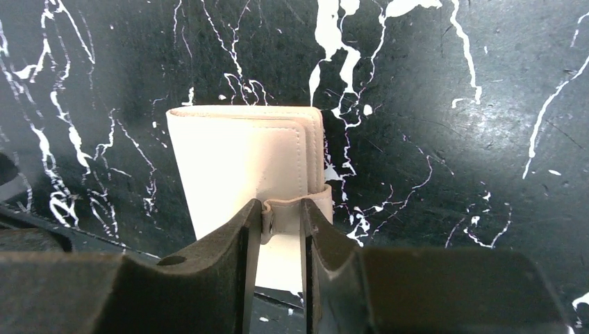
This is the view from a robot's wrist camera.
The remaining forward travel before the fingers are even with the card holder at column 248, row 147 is 0.6 inches.
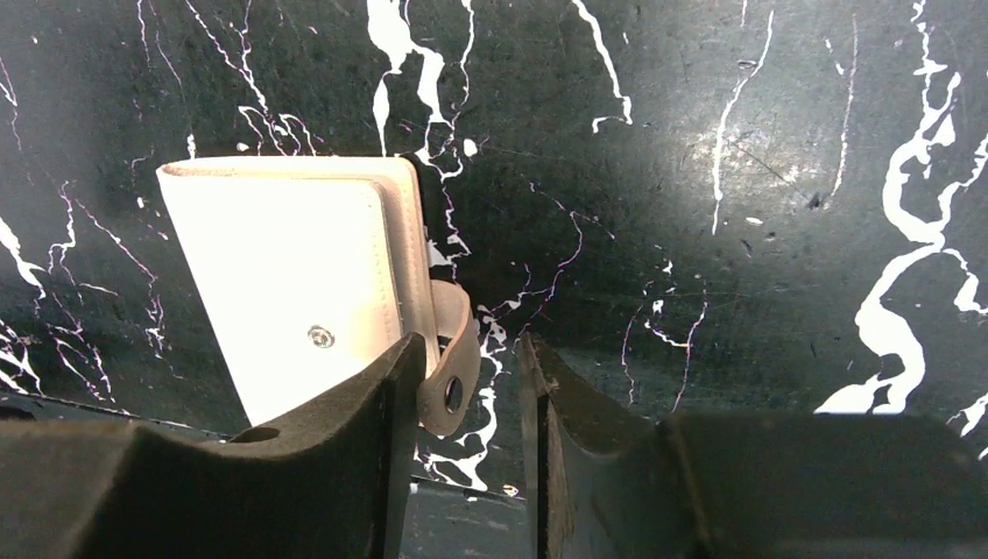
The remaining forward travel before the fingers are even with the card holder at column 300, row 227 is 0.9 inches.
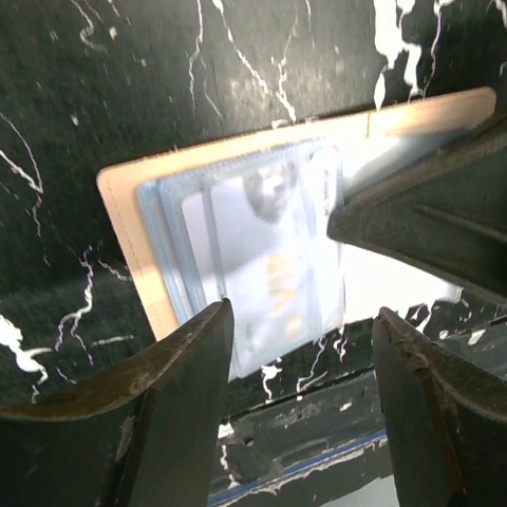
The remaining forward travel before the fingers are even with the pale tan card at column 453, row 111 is 3.4 inches.
